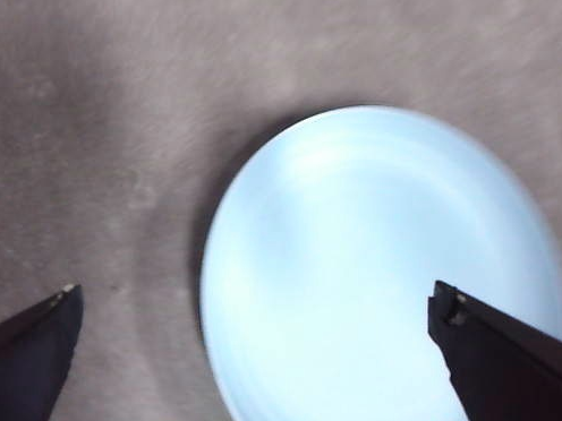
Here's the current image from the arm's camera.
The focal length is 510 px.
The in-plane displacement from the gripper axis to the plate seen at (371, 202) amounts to 6.4 cm right and 3.3 cm down.
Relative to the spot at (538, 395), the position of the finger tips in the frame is higher.
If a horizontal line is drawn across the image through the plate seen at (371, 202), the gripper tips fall below it.
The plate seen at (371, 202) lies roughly 17.1 cm from the fingertips.
